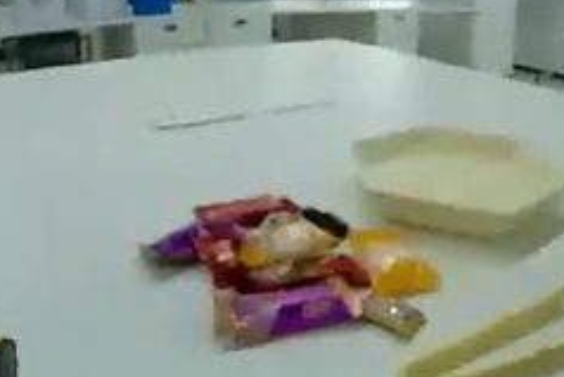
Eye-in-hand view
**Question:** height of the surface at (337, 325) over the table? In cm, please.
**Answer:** 0 centimeters

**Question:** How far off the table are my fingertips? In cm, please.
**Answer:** 11 centimeters

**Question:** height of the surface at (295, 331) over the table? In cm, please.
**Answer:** 0 centimeters

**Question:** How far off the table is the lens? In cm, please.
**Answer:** 19 centimeters

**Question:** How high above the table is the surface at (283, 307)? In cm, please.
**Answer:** 2 centimeters

